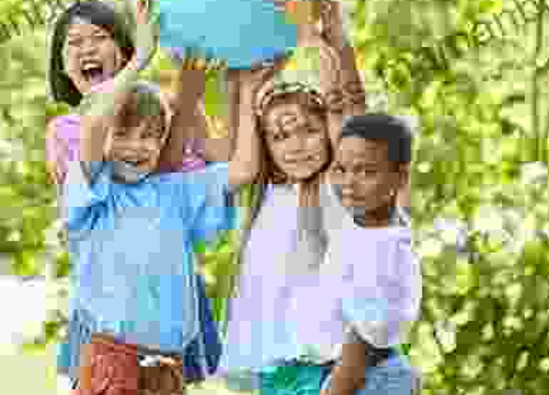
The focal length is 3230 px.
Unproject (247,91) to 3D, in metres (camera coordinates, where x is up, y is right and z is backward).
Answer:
(0.26, -0.07, -8.07)

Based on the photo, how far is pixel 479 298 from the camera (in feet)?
35.0

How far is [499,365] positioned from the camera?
10.7 m

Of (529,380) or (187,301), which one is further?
(529,380)

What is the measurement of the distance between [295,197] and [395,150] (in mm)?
274

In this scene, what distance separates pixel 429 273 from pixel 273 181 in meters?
2.72

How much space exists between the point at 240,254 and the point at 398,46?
286 cm

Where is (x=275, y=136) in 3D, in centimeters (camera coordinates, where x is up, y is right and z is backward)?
(15, 0, -791)

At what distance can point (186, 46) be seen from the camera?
810 centimetres

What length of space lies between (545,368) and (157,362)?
290 centimetres

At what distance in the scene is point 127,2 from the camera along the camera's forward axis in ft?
28.0

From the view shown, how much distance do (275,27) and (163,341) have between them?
2.72 ft

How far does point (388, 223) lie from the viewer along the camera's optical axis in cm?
800

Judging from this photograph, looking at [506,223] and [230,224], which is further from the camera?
[506,223]

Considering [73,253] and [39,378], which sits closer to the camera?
[73,253]

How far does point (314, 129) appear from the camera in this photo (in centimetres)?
791

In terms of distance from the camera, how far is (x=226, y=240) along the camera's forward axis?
10743 millimetres

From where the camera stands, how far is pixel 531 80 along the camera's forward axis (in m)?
10.7

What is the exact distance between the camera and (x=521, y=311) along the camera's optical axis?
1069cm

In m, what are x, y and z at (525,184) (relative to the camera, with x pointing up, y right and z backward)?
(0.04, 0.83, -10.70)

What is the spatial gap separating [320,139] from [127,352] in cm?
71
